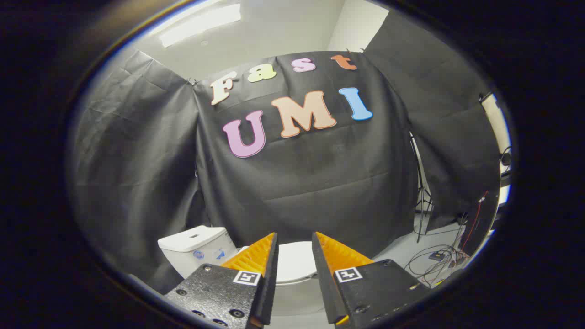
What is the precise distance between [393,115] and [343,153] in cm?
48.3

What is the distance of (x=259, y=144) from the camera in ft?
2.52

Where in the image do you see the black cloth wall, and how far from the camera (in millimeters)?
[301, 183], 735 millimeters

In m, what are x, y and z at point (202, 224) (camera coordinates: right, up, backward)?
(-0.539, -0.365, -0.654)

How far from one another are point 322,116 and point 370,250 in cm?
95.5

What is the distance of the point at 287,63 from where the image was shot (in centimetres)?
82.3

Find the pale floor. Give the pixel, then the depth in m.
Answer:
[402,251], 0.490 m

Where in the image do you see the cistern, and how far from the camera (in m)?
[194, 244], 0.278 m

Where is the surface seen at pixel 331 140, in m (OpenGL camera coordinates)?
(0.182, 0.168, -0.751)

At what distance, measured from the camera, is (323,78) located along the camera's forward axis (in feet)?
2.61

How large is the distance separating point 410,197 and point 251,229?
98.2cm

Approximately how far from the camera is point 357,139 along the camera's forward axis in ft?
2.45

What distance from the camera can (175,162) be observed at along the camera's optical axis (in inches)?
25.17

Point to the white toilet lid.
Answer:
(296, 261)

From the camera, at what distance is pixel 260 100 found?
79.9cm

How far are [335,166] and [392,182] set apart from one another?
367mm

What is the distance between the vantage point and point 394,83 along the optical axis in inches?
27.48

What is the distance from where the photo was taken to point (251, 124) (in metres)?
0.78
